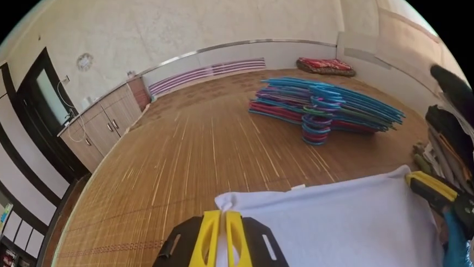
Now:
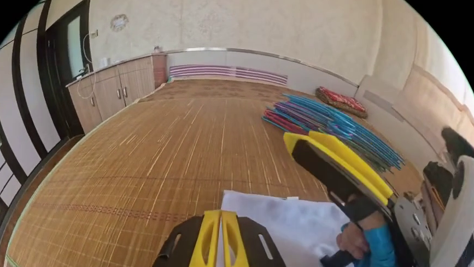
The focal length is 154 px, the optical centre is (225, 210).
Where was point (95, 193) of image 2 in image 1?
[112, 233]
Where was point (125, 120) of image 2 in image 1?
[121, 154]
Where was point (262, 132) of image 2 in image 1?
[251, 126]
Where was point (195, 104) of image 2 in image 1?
[182, 117]
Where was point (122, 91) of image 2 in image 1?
[111, 124]
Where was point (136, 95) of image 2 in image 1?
[127, 123]
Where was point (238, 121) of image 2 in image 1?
[225, 123]
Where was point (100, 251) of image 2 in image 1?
out of view
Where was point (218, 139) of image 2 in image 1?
[209, 149]
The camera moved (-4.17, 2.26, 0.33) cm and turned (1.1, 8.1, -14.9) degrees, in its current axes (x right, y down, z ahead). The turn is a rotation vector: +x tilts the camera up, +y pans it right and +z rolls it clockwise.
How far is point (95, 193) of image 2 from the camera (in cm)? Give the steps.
Match in image 1: (112, 233)
Lens distortion: too large to triangulate
Estimated depth ≈ 29.4 cm
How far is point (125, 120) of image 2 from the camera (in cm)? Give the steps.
Match in image 1: (121, 154)
Lens distortion: too large to triangulate
Estimated depth ≈ 59.7 cm
